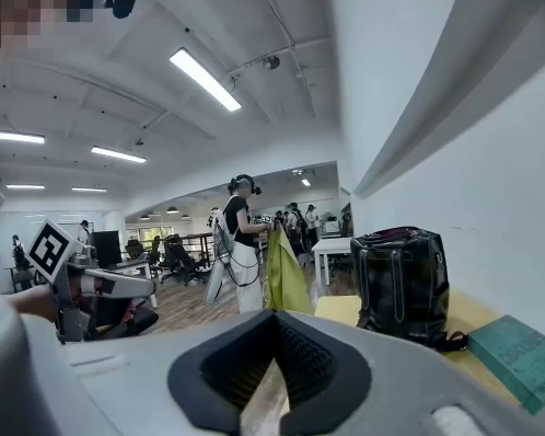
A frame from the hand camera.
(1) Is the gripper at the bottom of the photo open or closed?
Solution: Slightly open
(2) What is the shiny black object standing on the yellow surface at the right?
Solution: It is a black bag that looks like a backpack.
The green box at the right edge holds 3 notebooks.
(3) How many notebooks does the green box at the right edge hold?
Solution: The green box holds 3 notebooks.
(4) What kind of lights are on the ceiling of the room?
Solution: Bright white strip lights
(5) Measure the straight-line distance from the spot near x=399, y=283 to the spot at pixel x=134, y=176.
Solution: 6.50 meters
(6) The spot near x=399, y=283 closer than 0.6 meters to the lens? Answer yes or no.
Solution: Yes
